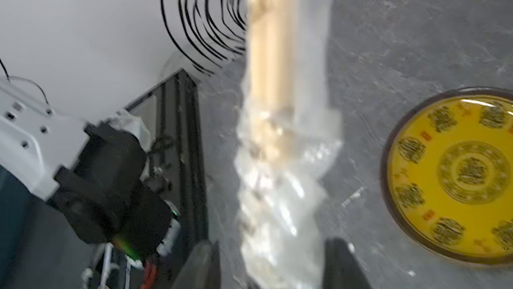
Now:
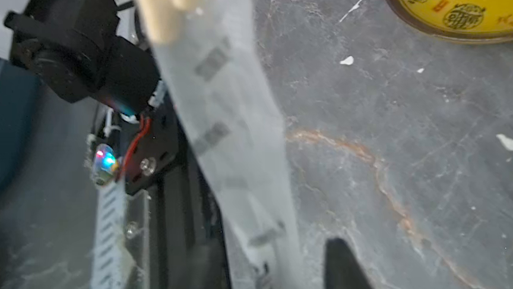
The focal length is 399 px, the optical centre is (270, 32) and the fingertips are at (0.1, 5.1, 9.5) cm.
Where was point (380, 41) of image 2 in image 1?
[378, 235]
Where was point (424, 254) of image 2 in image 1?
out of view
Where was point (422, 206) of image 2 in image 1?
out of view
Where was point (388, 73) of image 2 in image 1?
[383, 269]
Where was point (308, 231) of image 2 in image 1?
out of view
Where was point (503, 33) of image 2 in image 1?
[478, 258]
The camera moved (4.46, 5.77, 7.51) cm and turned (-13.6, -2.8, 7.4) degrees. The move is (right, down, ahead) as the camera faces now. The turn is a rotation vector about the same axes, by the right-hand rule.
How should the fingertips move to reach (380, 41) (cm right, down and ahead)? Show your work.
Match in image 1: (378, 235)
Lens distortion: small, but non-square pixels can throw off triangulation
Depth ≈ 28.5 cm
Right of the camera = (x - centre x) × depth / focal length = (380 - 270) × 28.5 / 399 = 7.9 cm
Down from the camera = (y - centre y) × depth / focal length = (41 - 32) × 28.5 / 399 = 0.6 cm
Offset = (right, down, depth) - fingertips = (7.9, 0.6, 28.5) - (0.1, 5.1, 9.5) = (7.8, -4.5, 19.0) cm
Between the fingers? no
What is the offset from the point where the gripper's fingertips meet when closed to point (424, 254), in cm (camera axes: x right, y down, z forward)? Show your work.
Match in image 1: out of view, so can't triangulate
Depth ≈ 20.2 cm
Right of the camera ≈ 7.9 cm
Down from the camera ≈ 10.5 cm
Offset = (right, down, depth) - fingertips = (7.9, 10.5, 20.2) - (0.1, 5.1, 9.5) = (7.8, 5.4, 10.7) cm
Between the fingers? no
